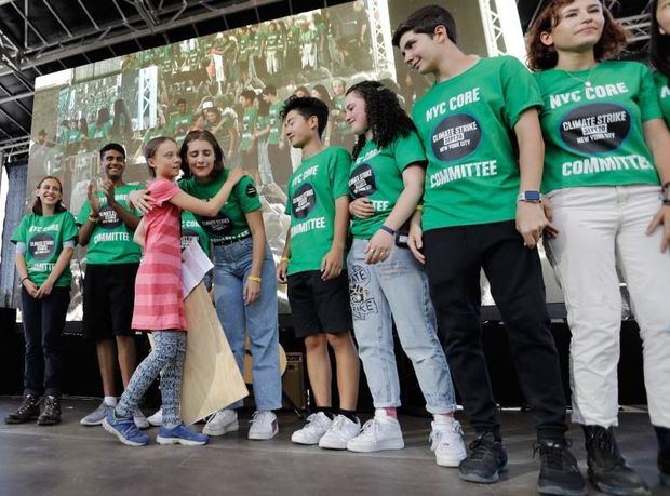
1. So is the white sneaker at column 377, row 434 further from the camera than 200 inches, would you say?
No.
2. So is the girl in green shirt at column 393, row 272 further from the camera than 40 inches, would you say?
Yes.
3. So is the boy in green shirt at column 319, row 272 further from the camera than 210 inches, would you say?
No.
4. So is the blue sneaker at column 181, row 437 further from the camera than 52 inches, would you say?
Yes.
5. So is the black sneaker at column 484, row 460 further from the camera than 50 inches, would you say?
Yes.
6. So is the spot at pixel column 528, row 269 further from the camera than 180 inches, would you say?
No.
